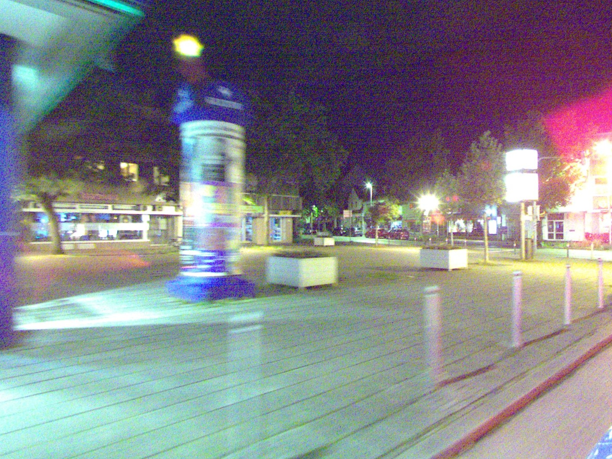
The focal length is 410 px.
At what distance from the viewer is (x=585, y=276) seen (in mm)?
12539

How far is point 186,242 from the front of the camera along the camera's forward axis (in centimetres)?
810

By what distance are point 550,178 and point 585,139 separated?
424cm

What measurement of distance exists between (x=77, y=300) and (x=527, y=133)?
43.3 metres

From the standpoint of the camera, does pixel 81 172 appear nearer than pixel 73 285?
No

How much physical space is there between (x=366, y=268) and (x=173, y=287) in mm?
8076

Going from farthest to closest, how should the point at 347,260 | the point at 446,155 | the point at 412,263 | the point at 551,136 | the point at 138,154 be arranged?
the point at 446,155
the point at 551,136
the point at 138,154
the point at 347,260
the point at 412,263

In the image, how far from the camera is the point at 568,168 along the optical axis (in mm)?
36237

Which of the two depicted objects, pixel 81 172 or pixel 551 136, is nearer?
pixel 81 172

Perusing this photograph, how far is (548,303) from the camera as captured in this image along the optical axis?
807cm

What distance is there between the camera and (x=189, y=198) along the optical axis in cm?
805

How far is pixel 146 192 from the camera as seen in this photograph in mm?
25630

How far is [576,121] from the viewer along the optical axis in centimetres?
3800

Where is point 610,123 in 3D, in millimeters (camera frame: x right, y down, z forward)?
(28297, -9461, 39369)

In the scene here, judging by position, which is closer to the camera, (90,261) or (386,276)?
(386,276)

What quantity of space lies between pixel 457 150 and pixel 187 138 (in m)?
59.0

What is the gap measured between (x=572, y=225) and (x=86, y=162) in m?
45.2

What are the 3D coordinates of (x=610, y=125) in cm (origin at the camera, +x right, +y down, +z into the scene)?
(2821, -929, 3921)

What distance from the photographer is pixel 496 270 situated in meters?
13.9

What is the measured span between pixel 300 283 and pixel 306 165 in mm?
22095

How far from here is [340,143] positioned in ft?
90.5

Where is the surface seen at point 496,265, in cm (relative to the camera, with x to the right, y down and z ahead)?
(730, 133, 1613)

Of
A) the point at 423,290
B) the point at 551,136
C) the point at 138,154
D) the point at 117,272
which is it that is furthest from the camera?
the point at 551,136
